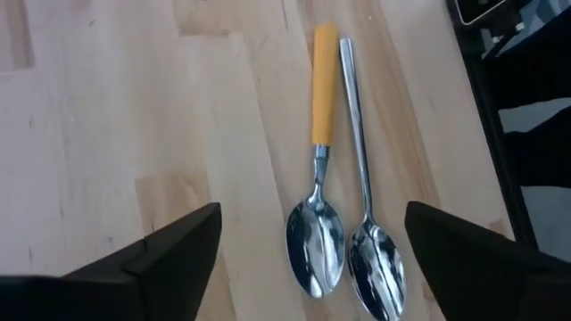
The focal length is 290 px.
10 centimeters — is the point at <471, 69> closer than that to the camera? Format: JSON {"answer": false}
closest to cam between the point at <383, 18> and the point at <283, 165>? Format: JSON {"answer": "point at <283, 165>"}
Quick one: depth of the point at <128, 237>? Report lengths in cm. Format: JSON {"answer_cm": 17.3}
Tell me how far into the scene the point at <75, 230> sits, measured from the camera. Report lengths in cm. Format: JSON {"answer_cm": 16.7}
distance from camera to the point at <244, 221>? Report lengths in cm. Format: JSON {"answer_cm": 19.0}
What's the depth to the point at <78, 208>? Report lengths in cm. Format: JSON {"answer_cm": 16.9}
